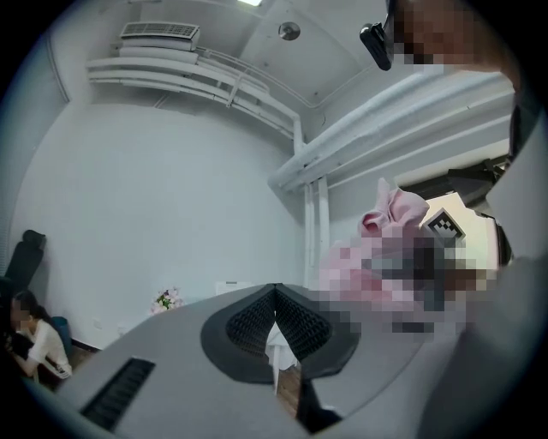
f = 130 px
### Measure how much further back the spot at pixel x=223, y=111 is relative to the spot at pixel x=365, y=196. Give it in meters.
Approximately 0.3 meters.

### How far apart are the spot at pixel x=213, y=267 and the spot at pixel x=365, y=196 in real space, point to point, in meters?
Approximately 1.5 meters.

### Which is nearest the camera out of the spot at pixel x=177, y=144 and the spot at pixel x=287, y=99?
The spot at pixel x=177, y=144.

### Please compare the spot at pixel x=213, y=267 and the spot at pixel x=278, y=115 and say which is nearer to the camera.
The spot at pixel x=213, y=267.

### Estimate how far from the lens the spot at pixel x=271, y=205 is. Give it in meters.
Approximately 1.5 meters.

